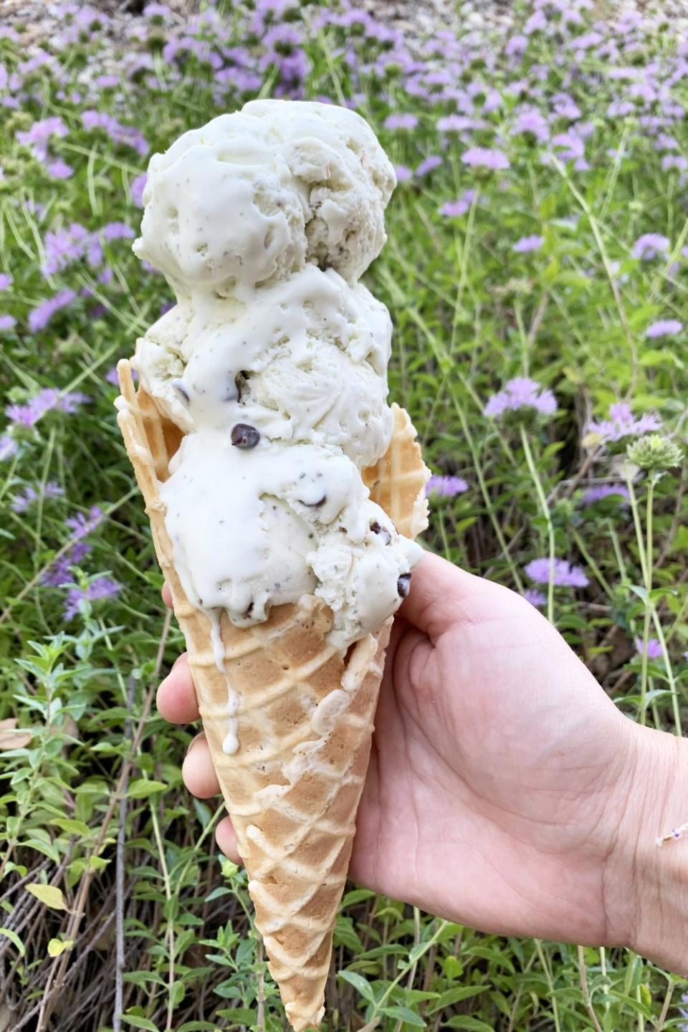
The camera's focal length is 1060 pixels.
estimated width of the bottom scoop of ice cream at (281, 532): 64 mm
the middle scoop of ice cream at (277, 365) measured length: 61 mm
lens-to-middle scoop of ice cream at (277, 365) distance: 260 mm
